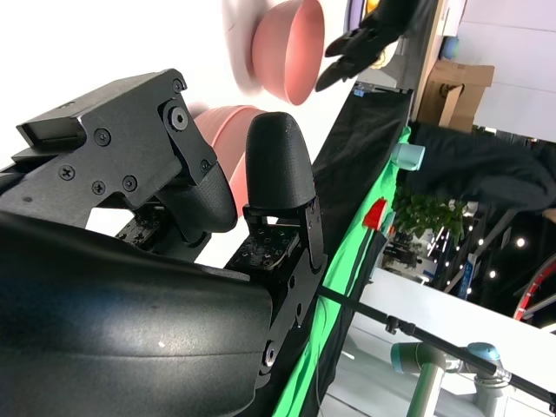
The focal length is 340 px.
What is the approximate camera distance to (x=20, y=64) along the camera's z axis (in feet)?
0.667

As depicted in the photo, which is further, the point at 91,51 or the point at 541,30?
the point at 541,30

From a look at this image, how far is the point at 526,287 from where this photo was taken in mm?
4321

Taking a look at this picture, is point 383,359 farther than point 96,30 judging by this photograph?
Yes

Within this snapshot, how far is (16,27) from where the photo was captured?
0.196m

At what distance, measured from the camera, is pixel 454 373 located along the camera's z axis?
58.56 inches

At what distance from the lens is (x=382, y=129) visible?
1002 mm

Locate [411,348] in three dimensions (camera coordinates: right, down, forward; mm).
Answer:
(512, 539, 1330)

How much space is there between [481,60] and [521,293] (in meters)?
3.831

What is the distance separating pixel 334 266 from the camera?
955 millimetres

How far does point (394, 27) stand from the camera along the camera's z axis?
295 mm

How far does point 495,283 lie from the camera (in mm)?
4635

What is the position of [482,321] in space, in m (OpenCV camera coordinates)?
(1.000, 0.549, 1.676)

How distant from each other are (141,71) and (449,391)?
5.670ft

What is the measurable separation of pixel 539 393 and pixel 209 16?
940mm

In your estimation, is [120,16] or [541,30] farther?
[541,30]

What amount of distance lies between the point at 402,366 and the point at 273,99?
4.163 ft

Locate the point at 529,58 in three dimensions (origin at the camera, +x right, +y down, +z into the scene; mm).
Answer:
(1247, -763, 1694)

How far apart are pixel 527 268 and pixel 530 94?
11.457 ft

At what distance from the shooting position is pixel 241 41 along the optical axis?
1.250 feet

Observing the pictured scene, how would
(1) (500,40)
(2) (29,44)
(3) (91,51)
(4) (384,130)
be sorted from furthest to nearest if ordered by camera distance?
1. (1) (500,40)
2. (4) (384,130)
3. (3) (91,51)
4. (2) (29,44)

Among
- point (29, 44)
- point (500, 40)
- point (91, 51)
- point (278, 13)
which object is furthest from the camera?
point (500, 40)

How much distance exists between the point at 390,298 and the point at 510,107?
127.4cm
